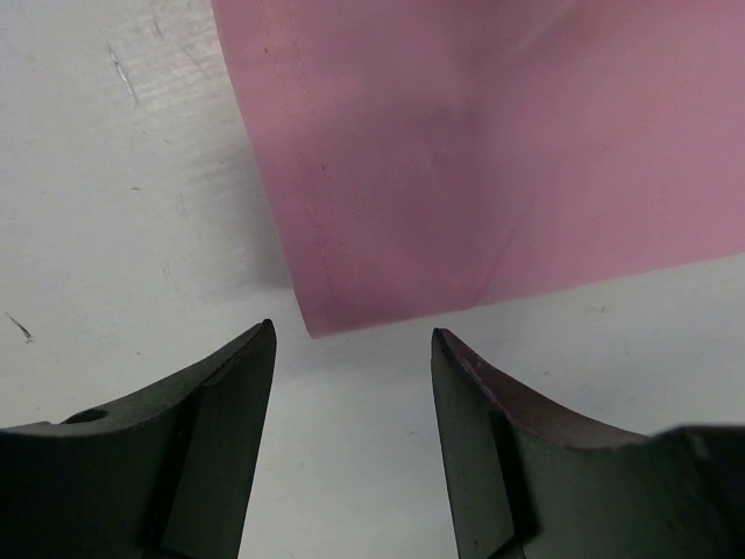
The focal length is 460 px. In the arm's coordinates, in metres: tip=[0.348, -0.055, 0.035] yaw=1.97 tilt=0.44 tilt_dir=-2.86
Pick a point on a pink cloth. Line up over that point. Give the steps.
Pink cloth: pixel (461, 154)
Where the gripper would land: (352, 300)
Error right in the image ~ 0.036 m
Error up in the image ~ 0.054 m
Image right, in the arm's axes = (cos(yaw), sin(yaw)) = (cos(1.97), sin(1.97)) = (-0.389, 0.921)
Image up, in the arm's axes = (-sin(yaw), cos(yaw)) = (-0.921, -0.389)
Move = error right * image right + error up * image up = 0.036 * (-0.389, 0.921) + 0.054 * (-0.921, -0.389) = (-0.064, 0.012) m
New position = tip + move = (0.348, -0.055) + (-0.064, 0.012) = (0.284, -0.043) m
Length of the move = sqrt((-0.064)**2 + 0.012**2) = 0.065 m
Lined up before moving (within 0.02 m)? 0.065 >= 0.02, so no
